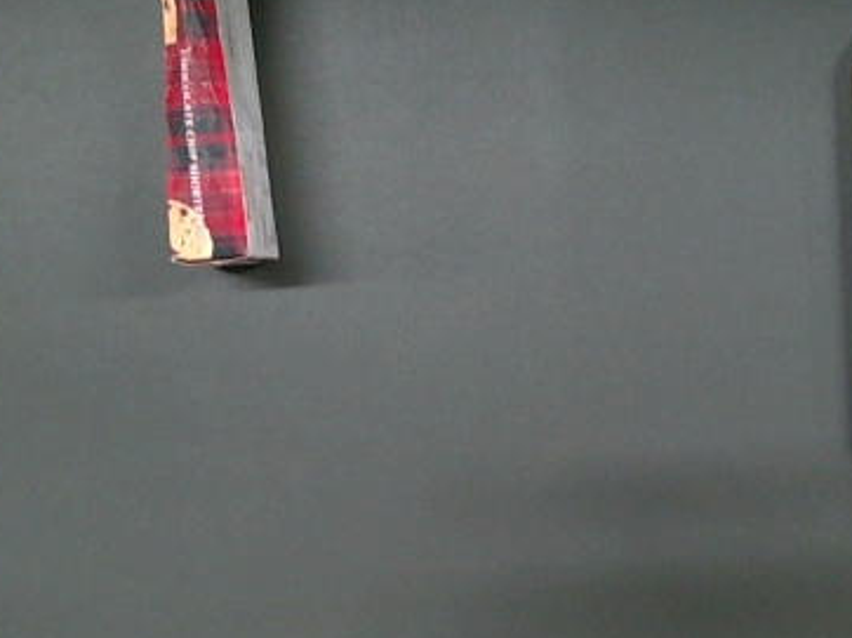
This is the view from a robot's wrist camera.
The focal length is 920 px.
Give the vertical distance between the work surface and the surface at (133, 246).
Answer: ~0 mm
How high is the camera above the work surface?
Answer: ~527 mm
